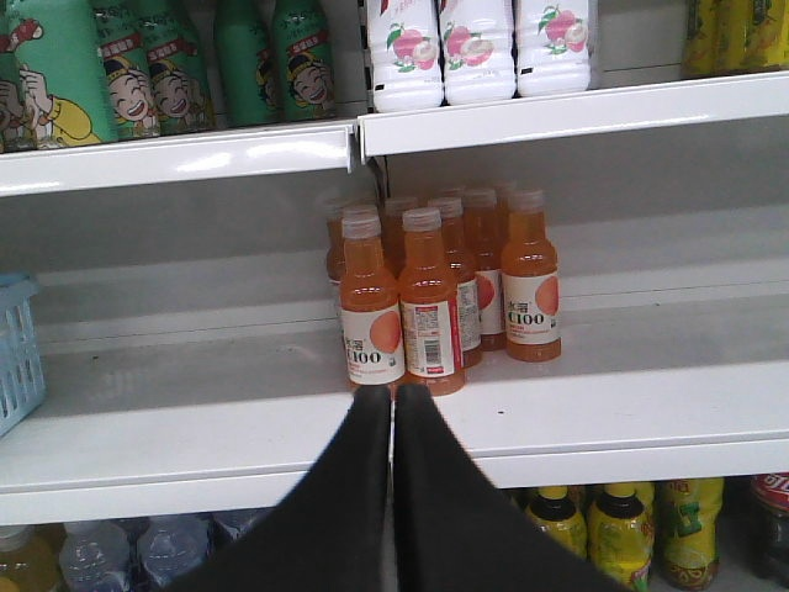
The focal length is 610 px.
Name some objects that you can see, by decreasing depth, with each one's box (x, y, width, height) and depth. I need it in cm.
1. orange juice bottle: [462, 189, 45, 163], 72.3 cm
2. green bottle: [213, 0, 66, 127], 72.1 cm
3. yellow bottle: [658, 477, 66, 114], 70.6 cm
4. green bottle: [272, 0, 63, 121], 70.0 cm
5. orange juice bottle: [502, 190, 59, 173], 68.3 cm
6. orange juice bottle: [382, 196, 36, 82], 68.2 cm
7. orange juice bottle: [428, 196, 54, 172], 67.4 cm
8. white bottle: [138, 514, 70, 76], 66.9 cm
9. white bottle: [59, 520, 72, 72], 66.7 cm
10. yellow bottle: [587, 482, 66, 110], 63.3 cm
11. orange juice bottle: [398, 207, 68, 189], 62.5 cm
12. orange juice bottle: [340, 212, 66, 178], 62.3 cm
13. green bottle: [91, 0, 69, 141], 57.3 cm
14. white bottle: [366, 0, 78, 112], 52.0 cm
15. white bottle: [439, 0, 76, 105], 51.9 cm
16. white bottle: [515, 0, 82, 96], 51.6 cm
17. green bottle: [6, 0, 111, 149], 48.7 cm

